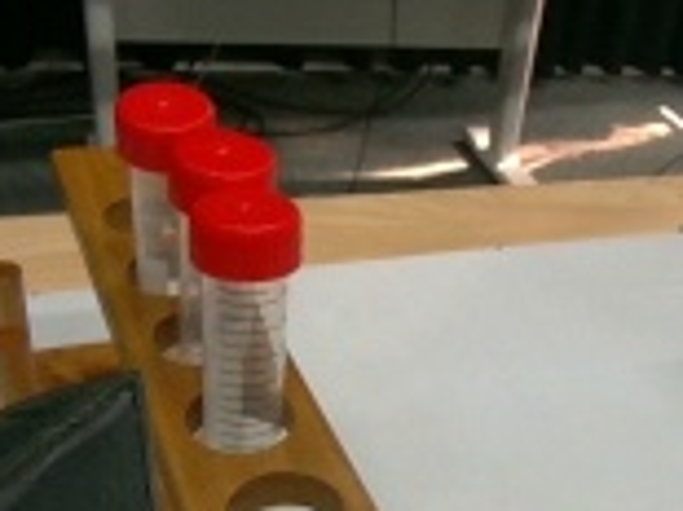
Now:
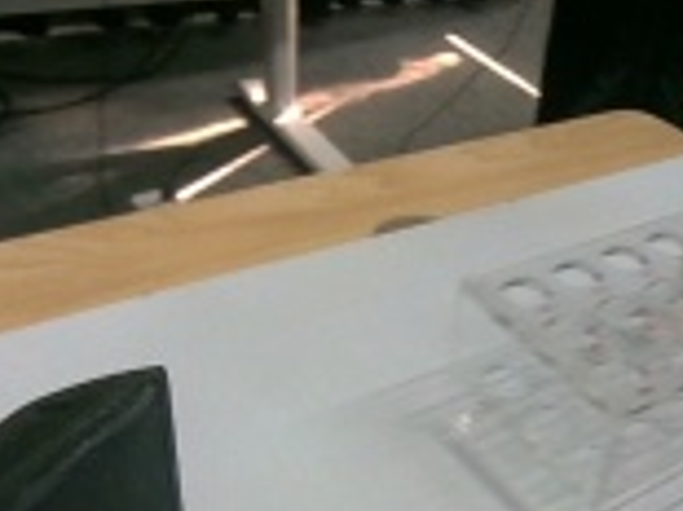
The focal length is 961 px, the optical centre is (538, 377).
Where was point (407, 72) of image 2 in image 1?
[619, 137]
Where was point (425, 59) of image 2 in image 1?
[637, 127]
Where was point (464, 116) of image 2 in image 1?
hidden
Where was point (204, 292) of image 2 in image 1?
[548, 254]
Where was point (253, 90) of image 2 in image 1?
[478, 136]
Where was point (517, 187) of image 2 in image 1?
out of view
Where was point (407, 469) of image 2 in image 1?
out of view
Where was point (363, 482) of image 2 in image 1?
out of view
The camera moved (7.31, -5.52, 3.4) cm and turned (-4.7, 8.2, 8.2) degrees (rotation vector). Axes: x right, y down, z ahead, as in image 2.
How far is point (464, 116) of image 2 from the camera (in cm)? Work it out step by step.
Match in image 1: hidden, so can't triangulate
Depth ≈ 200.4 cm
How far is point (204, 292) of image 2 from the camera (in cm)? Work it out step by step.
Match in image 1: (548, 254)
Lens distortion: small
With the camera's turn undone = (548, 254) rotated by (4.7, -8.2, -8.2) degrees = (385, 181)
Disparity in x = 385 - 204 = 181 px
Pixels from centre = 385 - 538 = -153 px
Depth = (focal length × move right - pixels from centre × move ahead) / disparity = (961 × 7.31 - (-153) × 3.4) / 181 = (7024.91 - (-520.2)) / 181 = 7545.11 / 181 = 41.7 cm
